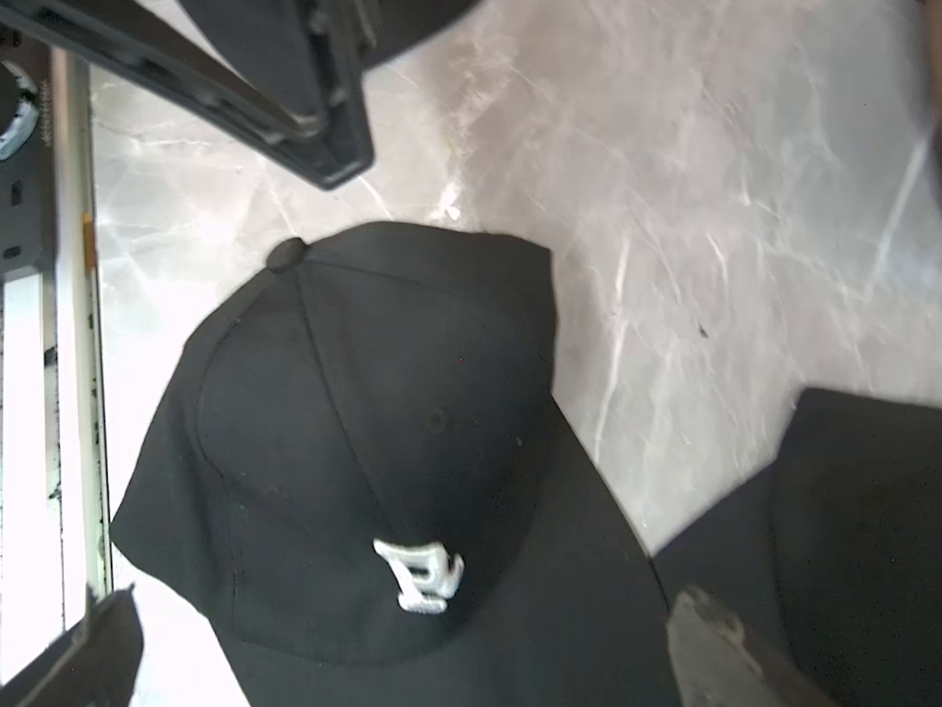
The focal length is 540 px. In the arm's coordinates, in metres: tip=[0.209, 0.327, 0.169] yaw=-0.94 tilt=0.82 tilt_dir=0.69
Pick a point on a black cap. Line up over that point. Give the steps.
Black cap: pixel (370, 502)
Going straight down, the gripper lands at: (421, 579)
Error right in the image ≈ -0.015 m
Error up in the image ≈ 0.021 m
Image right, in the arm's axes = (cos(yaw), sin(yaw)) = (cos(-0.94), sin(-0.94)) = (0.590, -0.808)
Image up, in the arm's axes = (-sin(yaw), cos(yaw)) = (0.808, 0.590)
Move = error right × image right + error up × image up = -0.015 × (0.590, -0.808) + 0.021 × (0.808, 0.590) = (0.008, 0.025) m
Target = tip + move = (0.209, 0.327) + (0.008, 0.025) = (0.217, 0.352) m
Length of the move = √(0.008² + 0.025²) = 0.026 m
Lined up already (within 0.02 m)? 0.026 ≥ 0.02, so no
